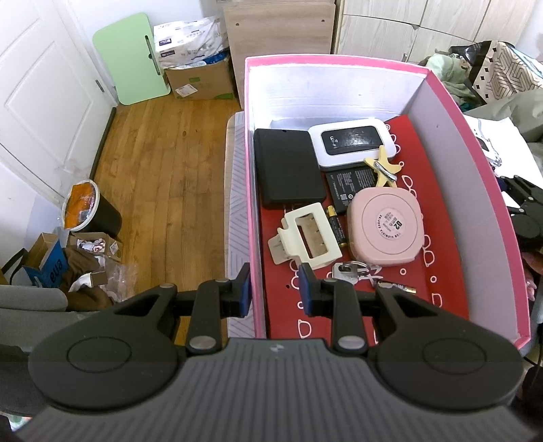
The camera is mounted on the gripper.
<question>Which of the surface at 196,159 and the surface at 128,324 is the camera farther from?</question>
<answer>the surface at 196,159</answer>
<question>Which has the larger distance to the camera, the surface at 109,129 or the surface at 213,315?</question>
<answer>the surface at 109,129</answer>
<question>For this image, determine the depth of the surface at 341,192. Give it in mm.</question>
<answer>approx. 248 mm</answer>
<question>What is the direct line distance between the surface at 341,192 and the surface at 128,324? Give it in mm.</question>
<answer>approx. 223 mm</answer>
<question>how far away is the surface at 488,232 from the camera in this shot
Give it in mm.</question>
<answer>approx. 165 mm</answer>
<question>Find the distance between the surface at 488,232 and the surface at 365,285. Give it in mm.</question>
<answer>approx. 127 mm</answer>
